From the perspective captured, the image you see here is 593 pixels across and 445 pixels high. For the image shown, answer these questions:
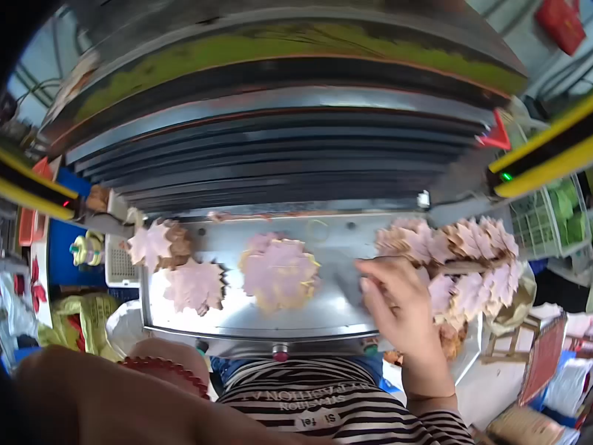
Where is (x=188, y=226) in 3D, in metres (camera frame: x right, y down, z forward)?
(-0.185, 0.006, 0.361)

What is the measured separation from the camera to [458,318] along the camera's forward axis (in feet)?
0.917

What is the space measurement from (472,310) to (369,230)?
0.223m

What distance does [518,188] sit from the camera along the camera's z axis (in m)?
0.131

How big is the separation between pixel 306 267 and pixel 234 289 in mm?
128

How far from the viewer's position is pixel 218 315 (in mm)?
338

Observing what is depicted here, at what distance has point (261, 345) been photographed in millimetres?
401

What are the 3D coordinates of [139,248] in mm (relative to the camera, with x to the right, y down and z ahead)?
(-251, 38, 297)

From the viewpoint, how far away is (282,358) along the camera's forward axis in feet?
1.089

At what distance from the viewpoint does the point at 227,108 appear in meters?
0.157

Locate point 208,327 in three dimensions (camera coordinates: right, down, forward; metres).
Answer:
(-0.155, 0.176, 0.340)

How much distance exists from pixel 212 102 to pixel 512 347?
157.0 centimetres

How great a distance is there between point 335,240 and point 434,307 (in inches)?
7.52

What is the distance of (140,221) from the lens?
341 mm

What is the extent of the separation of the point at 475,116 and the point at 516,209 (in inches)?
25.44

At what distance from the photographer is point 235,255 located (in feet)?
1.195

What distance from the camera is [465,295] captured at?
0.261 m
